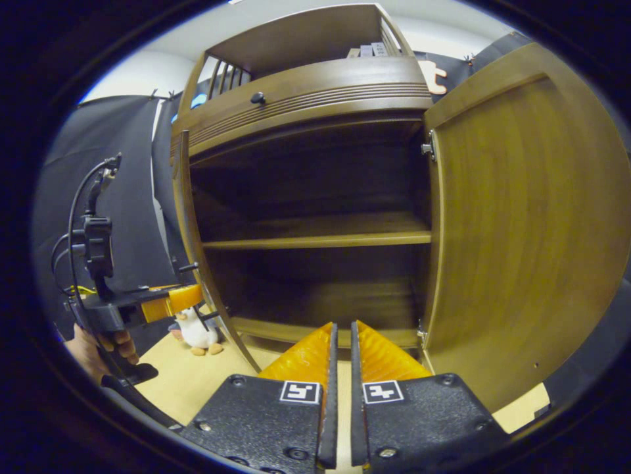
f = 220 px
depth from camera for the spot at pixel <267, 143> Estimated at 362 mm.
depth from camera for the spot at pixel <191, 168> Estimated at 447 mm.
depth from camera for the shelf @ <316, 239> Estimated at 364 mm.
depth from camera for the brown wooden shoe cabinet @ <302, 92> Estimated at 276 mm.
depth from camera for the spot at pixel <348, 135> Estimated at 378 mm.
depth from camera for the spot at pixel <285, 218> Estimated at 639 mm.
